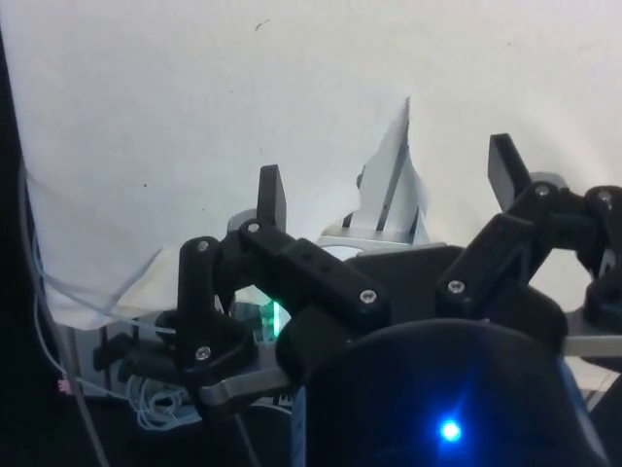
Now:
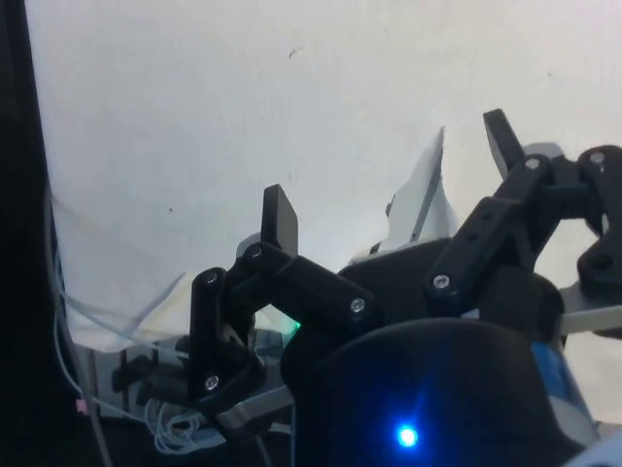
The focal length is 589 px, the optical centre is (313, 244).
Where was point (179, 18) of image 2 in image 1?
out of view
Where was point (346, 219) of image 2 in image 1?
[318, 191]
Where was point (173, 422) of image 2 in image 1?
[156, 399]
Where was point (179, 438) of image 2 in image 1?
[162, 414]
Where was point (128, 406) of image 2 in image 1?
[110, 384]
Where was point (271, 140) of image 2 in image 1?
[242, 114]
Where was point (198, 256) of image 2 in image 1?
[174, 232]
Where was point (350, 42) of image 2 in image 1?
[315, 15]
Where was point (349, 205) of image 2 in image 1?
[320, 178]
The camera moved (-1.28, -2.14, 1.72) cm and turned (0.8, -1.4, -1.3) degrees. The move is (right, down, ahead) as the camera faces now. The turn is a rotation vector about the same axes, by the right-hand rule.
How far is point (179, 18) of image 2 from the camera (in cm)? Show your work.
In image 1: out of view, so can't triangulate
Depth ≈ 49.7 cm
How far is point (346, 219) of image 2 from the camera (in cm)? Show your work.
In image 1: (318, 191)
Lens distortion: small
Corrected for the turn = (318, 191) rotated by (-0.8, 1.4, 1.3) degrees = (333, 200)
Parallax in y = 200 - 219 = -19 px
Pixels from centre = 200 - 244 = -44 px
Depth = (focal length · move down - pixels from centre · move ahead) / parallax = (589 · (-2.14) - (-44) · 1.72) / (-19) = (-1260.46 - (-75.68)) / (-19) = -1184.78 / (-19) = 62.4 cm
